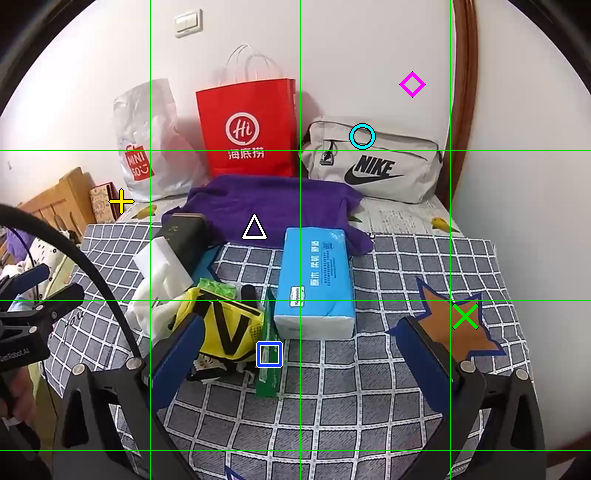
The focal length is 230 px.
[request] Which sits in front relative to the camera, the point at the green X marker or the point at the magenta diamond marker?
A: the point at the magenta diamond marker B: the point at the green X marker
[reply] B
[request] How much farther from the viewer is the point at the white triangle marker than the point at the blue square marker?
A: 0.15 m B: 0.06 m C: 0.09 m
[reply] A
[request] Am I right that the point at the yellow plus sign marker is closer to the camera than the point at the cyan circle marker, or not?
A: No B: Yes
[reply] A
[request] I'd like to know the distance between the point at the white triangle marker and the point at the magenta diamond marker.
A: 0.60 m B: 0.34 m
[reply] A
